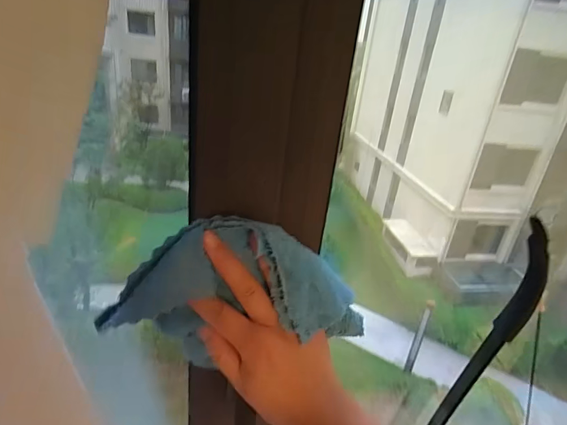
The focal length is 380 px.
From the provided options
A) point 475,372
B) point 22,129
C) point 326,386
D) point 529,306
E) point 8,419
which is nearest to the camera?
point 22,129

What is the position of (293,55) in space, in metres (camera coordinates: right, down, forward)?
(0.007, -0.107, 0.256)

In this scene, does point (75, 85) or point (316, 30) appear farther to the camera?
point (316, 30)

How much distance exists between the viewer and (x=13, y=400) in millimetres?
255

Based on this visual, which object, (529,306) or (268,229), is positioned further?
(529,306)

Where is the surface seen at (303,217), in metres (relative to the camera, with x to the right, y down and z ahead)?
(0.017, 0.005, 0.314)

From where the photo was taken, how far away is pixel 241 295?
0.300 m

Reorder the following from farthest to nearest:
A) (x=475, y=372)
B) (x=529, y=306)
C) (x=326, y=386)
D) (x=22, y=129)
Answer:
(x=475, y=372), (x=529, y=306), (x=326, y=386), (x=22, y=129)

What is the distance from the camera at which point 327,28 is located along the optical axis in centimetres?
25.8

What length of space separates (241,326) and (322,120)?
17.5cm

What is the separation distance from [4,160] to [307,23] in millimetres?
198

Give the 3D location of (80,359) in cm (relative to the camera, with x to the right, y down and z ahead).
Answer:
(-20.5, 14.9, 37.9)

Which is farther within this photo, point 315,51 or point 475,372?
point 475,372

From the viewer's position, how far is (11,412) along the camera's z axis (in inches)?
10.01

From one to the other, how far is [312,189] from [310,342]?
0.127 meters

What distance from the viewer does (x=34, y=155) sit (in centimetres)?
20.9

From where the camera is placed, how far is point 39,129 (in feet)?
0.675

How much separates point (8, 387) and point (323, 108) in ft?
0.959

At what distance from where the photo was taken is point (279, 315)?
307mm

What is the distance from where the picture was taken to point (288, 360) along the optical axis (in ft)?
0.994

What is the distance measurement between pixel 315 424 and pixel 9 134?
0.292m

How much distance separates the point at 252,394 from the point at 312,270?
11.2 cm

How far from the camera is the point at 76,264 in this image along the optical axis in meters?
0.350
